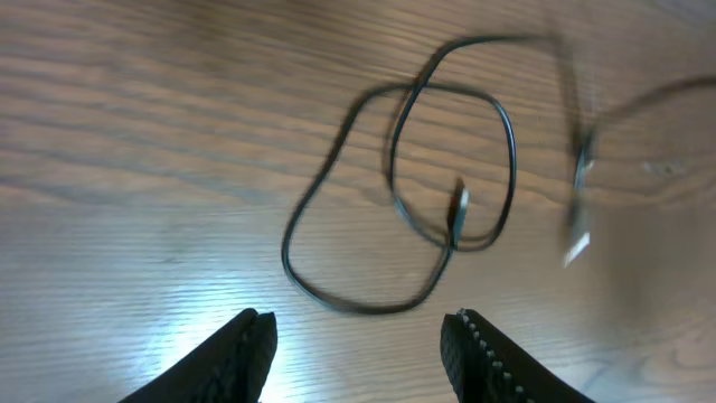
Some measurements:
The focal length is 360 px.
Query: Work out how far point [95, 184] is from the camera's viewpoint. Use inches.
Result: It's 7.5 in away.
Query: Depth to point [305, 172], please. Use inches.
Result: Somewhere near 9.2 in.
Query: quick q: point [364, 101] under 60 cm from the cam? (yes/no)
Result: Yes
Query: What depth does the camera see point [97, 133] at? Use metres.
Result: Looks like 0.187 m.
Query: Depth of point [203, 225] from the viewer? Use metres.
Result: Its depth is about 0.214 m.
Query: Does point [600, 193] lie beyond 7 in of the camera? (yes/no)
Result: Yes
